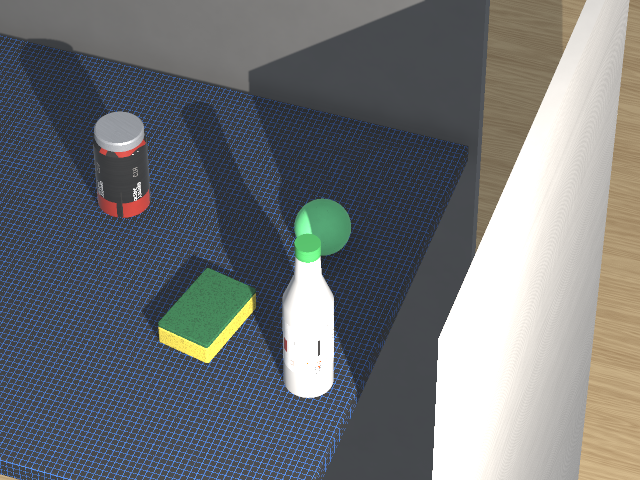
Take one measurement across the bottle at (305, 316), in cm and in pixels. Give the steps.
Actual span ≈ 5.8 cm
Opposite edges: (283, 316), (333, 316)
Span in the image = 333 − 283 = 50 px
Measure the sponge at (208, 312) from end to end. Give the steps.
Actual span ≈ 11.7 cm
Opposite edges: (177, 349), (236, 280)
Span in the image = √((236 − 177)² + (349 − 280)²) = 91 px
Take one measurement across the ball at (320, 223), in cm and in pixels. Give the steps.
Actual span ≈ 6.8 cm
Opposite edges: (301, 209), (346, 241)
Span in the image = √((346 − 301)² + (241 − 209)²) = 55 px
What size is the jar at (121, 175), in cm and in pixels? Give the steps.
Actual span ≈ 13.9 cm
Opposite edges: (117, 112), (125, 217)
Span in the image = √((125 − 117)² + (217 − 112)²) = 105 px
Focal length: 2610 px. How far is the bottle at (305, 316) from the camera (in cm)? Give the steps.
Depth = focal length × actual span / span in the image = 2610 × 5.8 / 50 = 302.8 cm
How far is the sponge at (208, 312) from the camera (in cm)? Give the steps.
Depth = focal length × actual span / span in the image = 2610 × 11.7 / 91 = 335.6 cm
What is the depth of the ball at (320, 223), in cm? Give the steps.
Depth = focal length × actual span / span in the image = 2610 × 6.8 / 55 = 322.7 cm
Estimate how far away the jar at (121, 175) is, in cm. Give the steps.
Depth = focal length × actual span / span in the image = 2610 × 13.9 / 105 = 345.5 cm
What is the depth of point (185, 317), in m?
3.149
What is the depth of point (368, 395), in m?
3.842
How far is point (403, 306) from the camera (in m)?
3.683
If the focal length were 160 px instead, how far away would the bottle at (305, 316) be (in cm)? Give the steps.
Depth = focal length × actual span / span in the image = 160 × 5.8 / 50 = 18.6 cm
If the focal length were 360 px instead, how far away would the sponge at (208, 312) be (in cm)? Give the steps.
Depth = focal length × actual span / span in the image = 360 × 11.7 / 91 = 46.3 cm
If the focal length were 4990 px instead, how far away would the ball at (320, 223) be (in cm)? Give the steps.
Depth = focal length × actual span / span in the image = 4990 × 6.8 / 55 = 616.9 cm
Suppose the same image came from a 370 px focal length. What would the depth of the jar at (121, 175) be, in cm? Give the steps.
Depth = focal length × actual span / span in the image = 370 × 13.9 / 105 = 49.0 cm
